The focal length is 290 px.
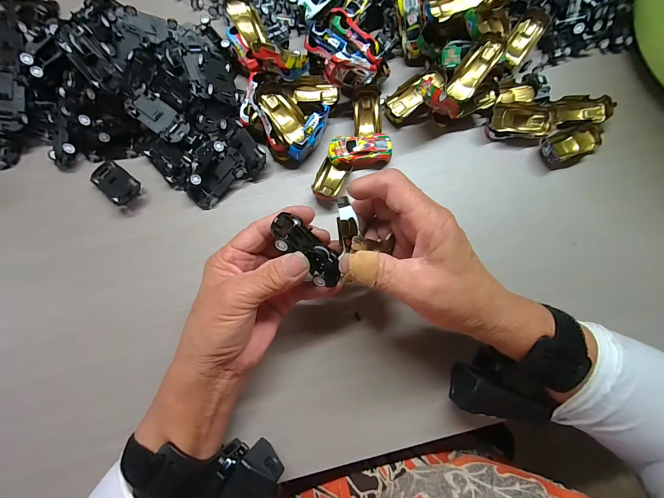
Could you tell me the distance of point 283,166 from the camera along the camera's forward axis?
0.309 meters

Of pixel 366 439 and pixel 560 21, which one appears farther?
pixel 560 21

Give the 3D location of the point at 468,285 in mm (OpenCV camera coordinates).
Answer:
(81, 22, 176)

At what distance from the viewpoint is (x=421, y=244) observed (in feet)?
0.598

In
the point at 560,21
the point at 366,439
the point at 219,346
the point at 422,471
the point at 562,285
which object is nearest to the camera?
the point at 219,346

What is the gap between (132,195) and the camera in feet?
0.930

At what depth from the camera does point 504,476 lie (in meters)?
0.205

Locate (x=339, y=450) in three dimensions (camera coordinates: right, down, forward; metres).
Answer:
(0.006, 0.174, 0.255)

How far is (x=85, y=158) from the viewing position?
12.13 inches

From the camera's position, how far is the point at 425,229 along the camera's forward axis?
7.05 inches

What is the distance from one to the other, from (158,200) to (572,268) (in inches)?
16.42

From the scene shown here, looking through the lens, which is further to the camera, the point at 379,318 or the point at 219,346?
the point at 379,318

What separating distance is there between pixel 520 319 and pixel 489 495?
0.115 m

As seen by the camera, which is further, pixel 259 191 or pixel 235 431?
pixel 259 191

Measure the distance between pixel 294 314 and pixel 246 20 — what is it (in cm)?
32.3

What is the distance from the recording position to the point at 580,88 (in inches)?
12.57

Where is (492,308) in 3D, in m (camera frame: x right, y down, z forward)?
(0.100, 0.037, 0.182)

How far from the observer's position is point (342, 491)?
262 mm

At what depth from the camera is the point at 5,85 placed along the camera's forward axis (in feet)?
0.937

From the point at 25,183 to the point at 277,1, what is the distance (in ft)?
1.120

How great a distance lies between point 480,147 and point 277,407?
328 mm

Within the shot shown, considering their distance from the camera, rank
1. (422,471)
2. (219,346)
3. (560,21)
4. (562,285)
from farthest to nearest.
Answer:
(560,21) → (562,285) → (422,471) → (219,346)

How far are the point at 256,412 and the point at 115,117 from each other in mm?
316
